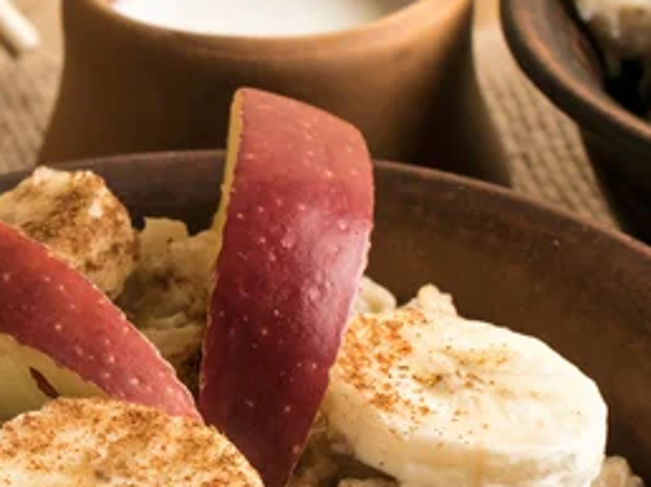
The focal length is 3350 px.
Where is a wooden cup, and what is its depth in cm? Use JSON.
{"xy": [319, 71], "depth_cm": 48.5}
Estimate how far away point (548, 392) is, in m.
0.390
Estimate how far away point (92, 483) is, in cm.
36.7
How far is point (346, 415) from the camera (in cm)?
38.9
